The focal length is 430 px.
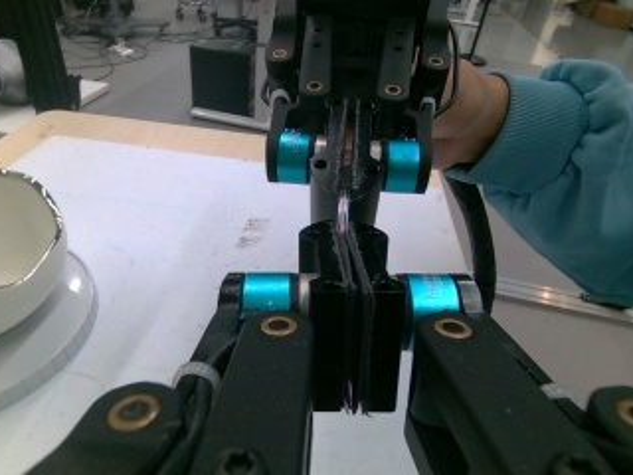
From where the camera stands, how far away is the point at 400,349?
3.33 inches

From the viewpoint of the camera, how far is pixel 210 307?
1.117 ft

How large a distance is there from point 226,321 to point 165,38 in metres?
3.649

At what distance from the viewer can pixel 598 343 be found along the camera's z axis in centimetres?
125.5

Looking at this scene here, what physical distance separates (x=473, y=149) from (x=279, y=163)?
0.172 m

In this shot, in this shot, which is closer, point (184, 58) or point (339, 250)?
point (339, 250)

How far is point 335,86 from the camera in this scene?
14.9 centimetres

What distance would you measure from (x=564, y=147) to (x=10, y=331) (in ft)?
1.239

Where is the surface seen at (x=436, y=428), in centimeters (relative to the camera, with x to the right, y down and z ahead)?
(2.1, 3.3, 7.5)

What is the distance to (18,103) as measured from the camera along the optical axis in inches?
72.11

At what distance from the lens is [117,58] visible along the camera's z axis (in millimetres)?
2705

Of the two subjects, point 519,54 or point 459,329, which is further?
point 519,54

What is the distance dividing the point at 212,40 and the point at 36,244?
217.4 centimetres

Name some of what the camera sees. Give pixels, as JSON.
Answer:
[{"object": "thin clear strip", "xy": [343, 212]}]

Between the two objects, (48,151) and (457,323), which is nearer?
(457,323)

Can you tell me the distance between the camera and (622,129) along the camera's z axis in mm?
254

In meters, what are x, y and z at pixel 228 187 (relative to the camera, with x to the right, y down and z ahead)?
(-0.101, -0.058, 0.488)

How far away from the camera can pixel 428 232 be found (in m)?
0.471
